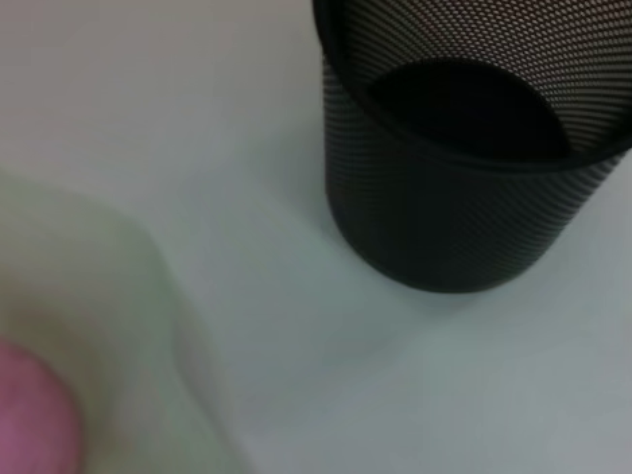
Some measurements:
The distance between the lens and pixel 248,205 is 27.1 cm.
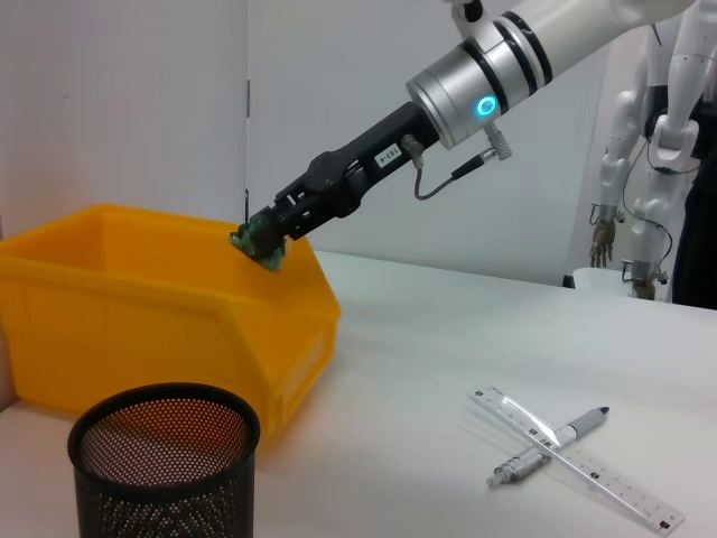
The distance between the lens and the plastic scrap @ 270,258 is 50.7 cm.
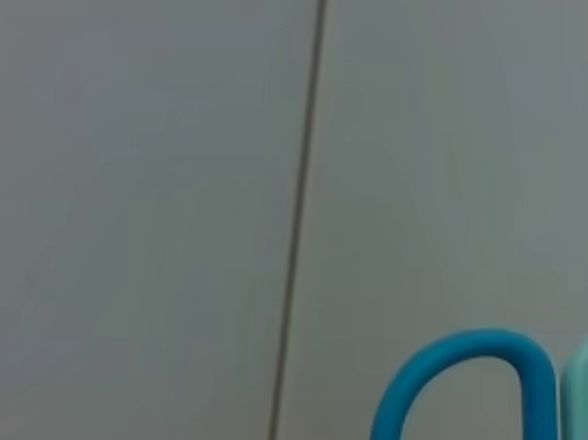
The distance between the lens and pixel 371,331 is 43.5 cm.
